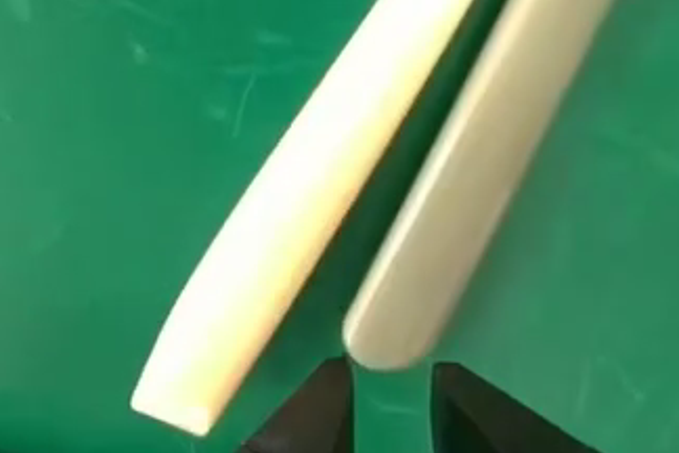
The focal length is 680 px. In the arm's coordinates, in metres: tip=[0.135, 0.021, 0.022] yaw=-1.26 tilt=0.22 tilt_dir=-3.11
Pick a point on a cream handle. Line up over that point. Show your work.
Cream handle: pixel (256, 263)
Where the gripper would land: (391, 298)
Gap right in the picture ≈ -0.026 m
Gap up in the picture ≈ 0.008 m
Picture right, in the arm's axes = (cos(yaw), sin(yaw)) = (cos(-1.26), sin(-1.26)) = (0.306, -0.952)
Picture up, in the arm's axes = (-sin(yaw), cos(yaw)) = (0.952, 0.306)
Move = gap right × picture right + gap up × picture up = -0.026 × (0.306, -0.952) + 0.008 × (0.952, 0.306) = (0.000, 0.027) m
Target = tip + move = (0.135, 0.021) + (0.000, 0.027) = (0.135, 0.048) m
Length of the move = √(0.000² + 0.027²) = 0.027 m
Lined up to begin with (within 0.02 m)? 0.027 ≥ 0.02, so no
